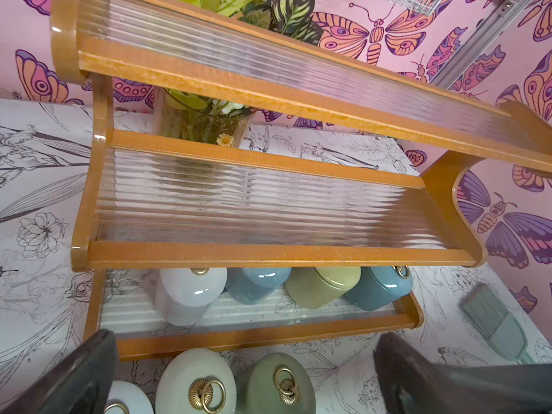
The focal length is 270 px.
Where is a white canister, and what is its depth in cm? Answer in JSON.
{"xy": [195, 401], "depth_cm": 23.2}
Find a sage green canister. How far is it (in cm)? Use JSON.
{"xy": [274, 387], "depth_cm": 25.9}
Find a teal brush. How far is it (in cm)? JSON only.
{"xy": [484, 309], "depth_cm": 52.6}
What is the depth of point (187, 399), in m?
0.232
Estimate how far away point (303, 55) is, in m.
0.228
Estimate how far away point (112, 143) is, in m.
0.275
